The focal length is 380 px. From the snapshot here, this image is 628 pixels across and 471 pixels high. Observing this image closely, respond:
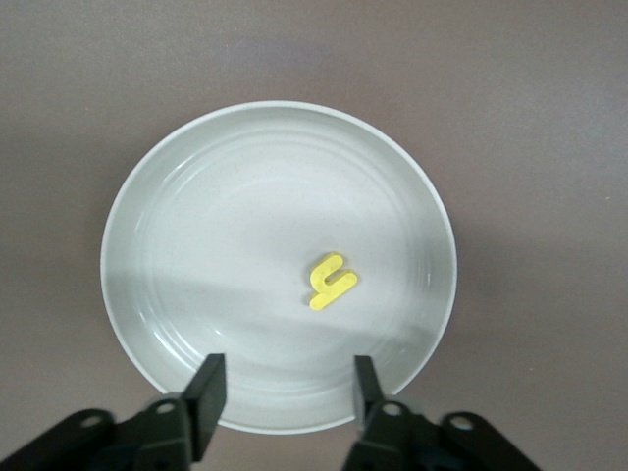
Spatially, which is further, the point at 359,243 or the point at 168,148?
the point at 359,243

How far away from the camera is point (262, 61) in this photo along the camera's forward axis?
20.7 centimetres

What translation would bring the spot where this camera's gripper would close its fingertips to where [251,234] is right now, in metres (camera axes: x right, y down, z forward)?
(-0.028, -0.062, 0.062)

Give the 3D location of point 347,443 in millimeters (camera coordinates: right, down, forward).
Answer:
(22, 148, 271)

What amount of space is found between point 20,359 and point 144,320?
9.8cm

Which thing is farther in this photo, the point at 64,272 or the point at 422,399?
the point at 422,399

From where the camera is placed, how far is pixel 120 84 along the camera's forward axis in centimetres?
20.8

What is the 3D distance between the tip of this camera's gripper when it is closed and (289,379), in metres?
0.09

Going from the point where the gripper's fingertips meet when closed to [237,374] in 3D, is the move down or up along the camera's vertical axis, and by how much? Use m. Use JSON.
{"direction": "down", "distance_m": 0.030}

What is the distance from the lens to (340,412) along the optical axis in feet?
0.80

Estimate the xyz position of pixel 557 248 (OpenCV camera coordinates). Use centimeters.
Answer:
(15.3, 0.7, 23.8)

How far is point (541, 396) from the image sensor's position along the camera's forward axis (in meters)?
0.27

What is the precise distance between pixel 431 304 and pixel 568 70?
0.506ft

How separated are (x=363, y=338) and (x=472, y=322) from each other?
0.241ft

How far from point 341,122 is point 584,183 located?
156 millimetres

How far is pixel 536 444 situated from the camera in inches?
10.80

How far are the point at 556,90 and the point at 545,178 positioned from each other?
0.05m

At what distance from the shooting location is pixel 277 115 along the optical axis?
0.641 feet

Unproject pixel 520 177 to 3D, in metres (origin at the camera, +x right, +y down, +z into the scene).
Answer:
(0.123, -0.036, 0.227)

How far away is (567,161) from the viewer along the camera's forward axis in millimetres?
225

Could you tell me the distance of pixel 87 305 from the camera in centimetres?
24.0

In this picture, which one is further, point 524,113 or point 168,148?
point 524,113

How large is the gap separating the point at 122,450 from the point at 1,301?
0.653 feet

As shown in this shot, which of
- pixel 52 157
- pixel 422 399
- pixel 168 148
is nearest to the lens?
pixel 168 148

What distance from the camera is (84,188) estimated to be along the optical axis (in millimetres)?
222

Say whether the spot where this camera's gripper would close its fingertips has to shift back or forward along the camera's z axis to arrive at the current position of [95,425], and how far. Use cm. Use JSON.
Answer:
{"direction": "back", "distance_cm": 5.9}

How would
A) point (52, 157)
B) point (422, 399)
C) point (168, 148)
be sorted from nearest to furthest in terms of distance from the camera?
point (168, 148) → point (52, 157) → point (422, 399)
